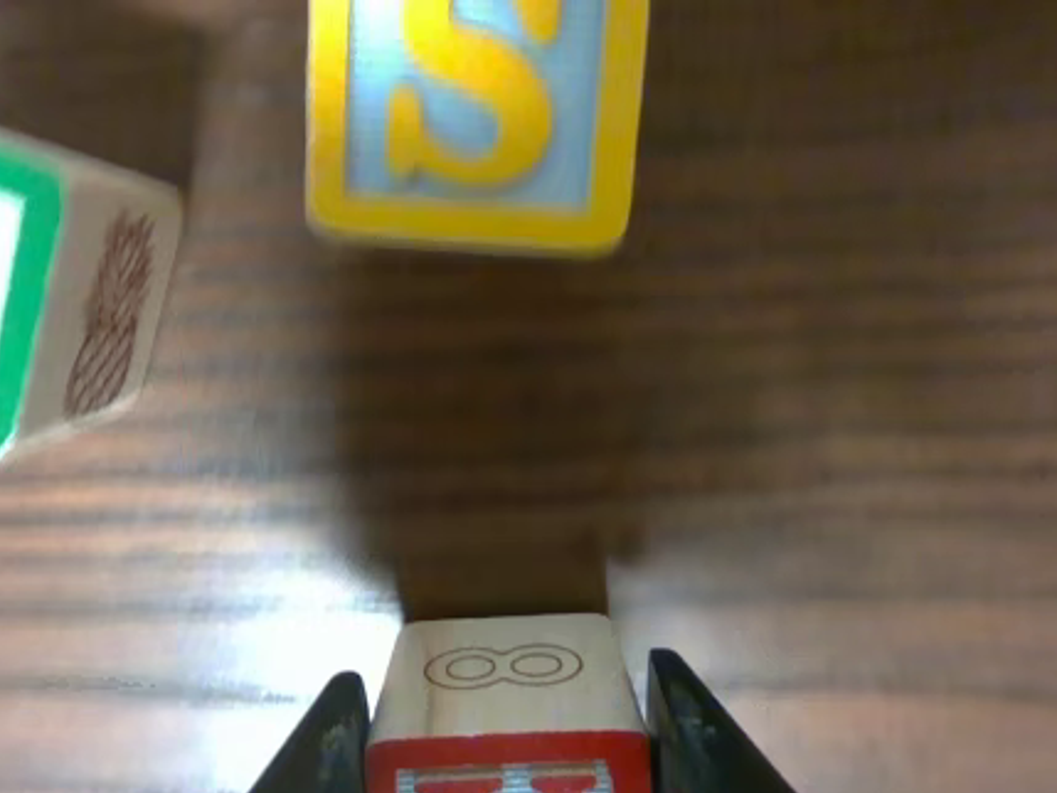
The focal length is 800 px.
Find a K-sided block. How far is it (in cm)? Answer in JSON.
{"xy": [506, 747], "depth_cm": 7.8}
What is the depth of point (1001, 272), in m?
0.10
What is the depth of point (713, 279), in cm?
10.4
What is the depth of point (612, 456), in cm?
10.9
